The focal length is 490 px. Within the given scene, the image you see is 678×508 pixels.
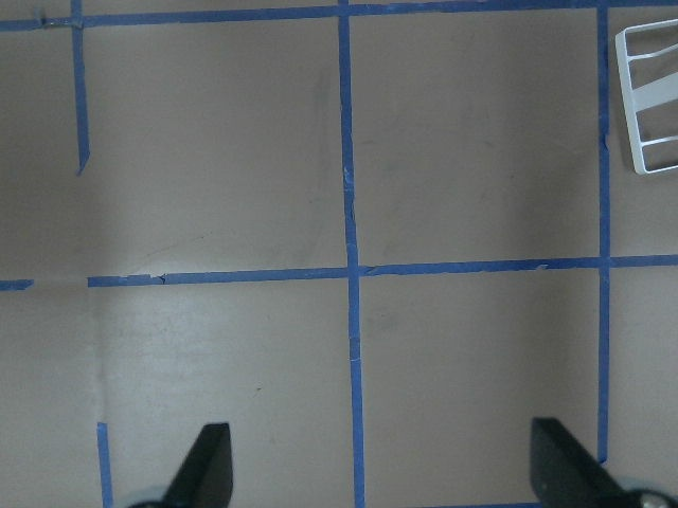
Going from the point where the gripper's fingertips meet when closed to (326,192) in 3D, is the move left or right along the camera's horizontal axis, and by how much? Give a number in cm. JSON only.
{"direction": "left", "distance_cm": 2.5}

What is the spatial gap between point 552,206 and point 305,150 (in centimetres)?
23.5

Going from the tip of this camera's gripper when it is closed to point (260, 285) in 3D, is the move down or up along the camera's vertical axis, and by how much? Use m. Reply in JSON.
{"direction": "up", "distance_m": 0.028}

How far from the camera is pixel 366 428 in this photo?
475 mm

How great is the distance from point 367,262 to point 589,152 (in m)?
0.23

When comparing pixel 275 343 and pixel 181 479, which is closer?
pixel 181 479

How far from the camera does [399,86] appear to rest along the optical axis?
1.477ft

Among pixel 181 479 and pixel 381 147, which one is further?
pixel 381 147

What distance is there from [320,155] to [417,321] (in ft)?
0.59

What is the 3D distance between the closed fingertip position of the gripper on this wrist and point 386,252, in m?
0.31

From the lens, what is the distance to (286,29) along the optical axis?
1.462 ft

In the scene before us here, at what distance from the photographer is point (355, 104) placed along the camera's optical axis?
451 mm

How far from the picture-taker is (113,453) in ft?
1.56

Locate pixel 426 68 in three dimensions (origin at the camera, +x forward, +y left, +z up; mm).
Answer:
(449, -78, 170)

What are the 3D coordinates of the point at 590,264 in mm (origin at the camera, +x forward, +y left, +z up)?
(464, -235, -9)

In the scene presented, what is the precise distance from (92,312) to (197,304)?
3.91 inches

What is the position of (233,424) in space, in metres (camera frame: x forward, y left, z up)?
(0.474, 0.103, -0.164)

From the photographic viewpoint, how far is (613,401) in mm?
474

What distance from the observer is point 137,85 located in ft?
1.47

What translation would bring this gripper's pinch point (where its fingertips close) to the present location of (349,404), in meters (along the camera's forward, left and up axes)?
(0.313, 0.004, -0.087)

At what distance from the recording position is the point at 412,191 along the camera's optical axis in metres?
0.46

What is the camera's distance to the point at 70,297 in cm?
46.3

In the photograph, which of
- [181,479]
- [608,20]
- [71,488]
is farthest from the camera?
[71,488]

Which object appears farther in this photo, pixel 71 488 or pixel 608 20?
pixel 71 488

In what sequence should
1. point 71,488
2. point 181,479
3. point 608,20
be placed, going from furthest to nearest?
1. point 71,488
2. point 608,20
3. point 181,479

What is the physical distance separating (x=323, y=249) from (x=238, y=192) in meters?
0.10

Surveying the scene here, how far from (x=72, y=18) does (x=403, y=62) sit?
30.2 cm
